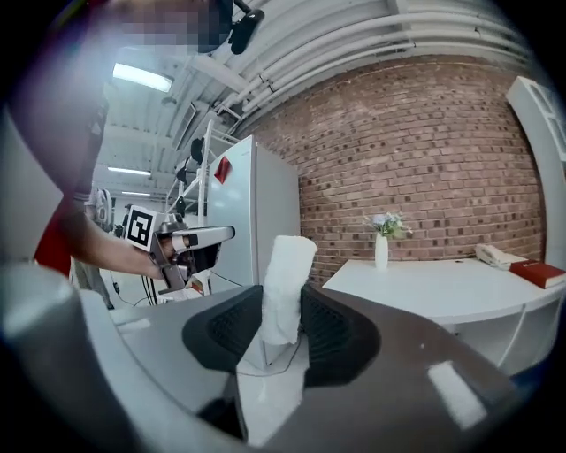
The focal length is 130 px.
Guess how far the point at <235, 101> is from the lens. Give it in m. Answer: 1.274 metres
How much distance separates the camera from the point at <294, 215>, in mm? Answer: 1045 millimetres
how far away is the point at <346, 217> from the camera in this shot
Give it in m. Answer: 0.947 metres
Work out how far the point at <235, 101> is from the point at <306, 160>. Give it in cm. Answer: 123.4 centimetres
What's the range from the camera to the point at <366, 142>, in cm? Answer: 83.4 centimetres
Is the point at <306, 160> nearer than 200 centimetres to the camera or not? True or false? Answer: True
